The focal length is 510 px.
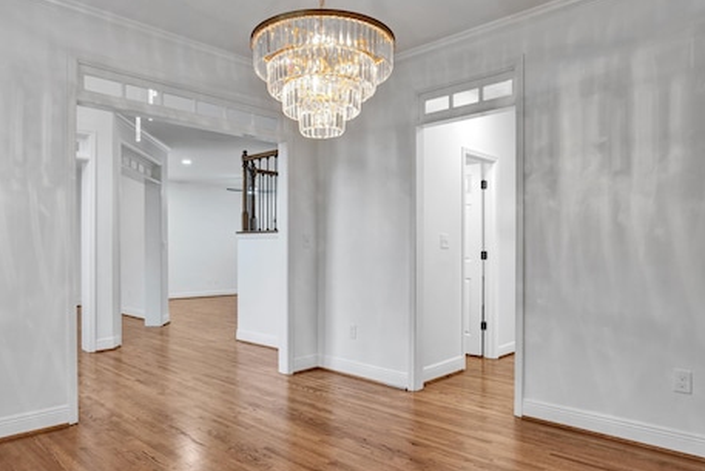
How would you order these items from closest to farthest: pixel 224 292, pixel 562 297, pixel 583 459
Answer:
pixel 583 459 < pixel 562 297 < pixel 224 292

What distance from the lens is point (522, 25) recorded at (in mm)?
3731

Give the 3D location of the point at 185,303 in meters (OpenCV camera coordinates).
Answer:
(-3.49, 1.42, 10.43)

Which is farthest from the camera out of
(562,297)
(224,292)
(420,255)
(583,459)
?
(224,292)

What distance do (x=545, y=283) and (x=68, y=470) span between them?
3087mm

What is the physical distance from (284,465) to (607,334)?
2123mm

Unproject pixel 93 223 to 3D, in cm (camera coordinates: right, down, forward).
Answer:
(-300, -14, 573)

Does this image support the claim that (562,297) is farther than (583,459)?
Yes

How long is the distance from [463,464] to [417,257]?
1826 millimetres

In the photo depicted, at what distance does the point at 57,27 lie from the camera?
3.25 metres

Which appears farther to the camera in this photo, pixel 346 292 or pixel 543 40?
pixel 346 292

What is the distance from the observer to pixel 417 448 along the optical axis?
297 cm

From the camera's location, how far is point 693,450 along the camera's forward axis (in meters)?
2.96

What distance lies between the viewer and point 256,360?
205 inches

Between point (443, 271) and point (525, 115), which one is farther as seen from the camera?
point (443, 271)

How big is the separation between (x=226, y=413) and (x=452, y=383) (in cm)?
200

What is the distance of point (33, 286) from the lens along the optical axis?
3.07m

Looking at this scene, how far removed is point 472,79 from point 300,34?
207 centimetres

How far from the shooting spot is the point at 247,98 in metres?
4.36

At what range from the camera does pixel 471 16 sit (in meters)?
3.73

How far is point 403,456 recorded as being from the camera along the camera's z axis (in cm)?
285

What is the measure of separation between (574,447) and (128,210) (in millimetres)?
7796

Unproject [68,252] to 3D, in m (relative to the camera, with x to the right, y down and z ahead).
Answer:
(-1.85, 0.11, 3.22)
